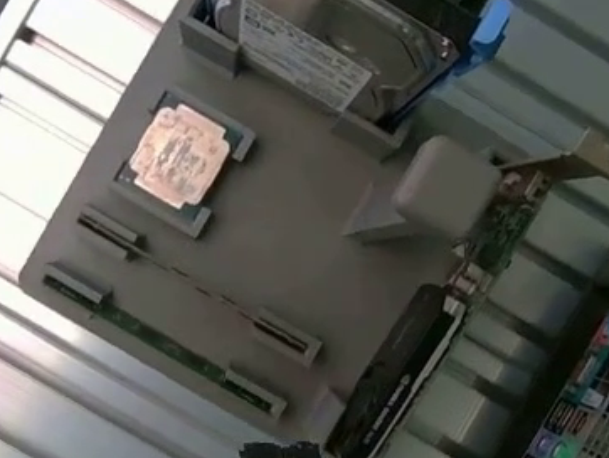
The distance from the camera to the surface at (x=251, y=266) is thirty-six centimetres.
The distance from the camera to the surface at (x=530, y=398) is thirty-seven centimetres.
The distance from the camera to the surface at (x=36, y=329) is thirty-six centimetres.
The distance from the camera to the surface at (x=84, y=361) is thirty-six centimetres.
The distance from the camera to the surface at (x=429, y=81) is twenty-six centimetres.
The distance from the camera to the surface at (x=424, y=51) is twenty-four centimetres.
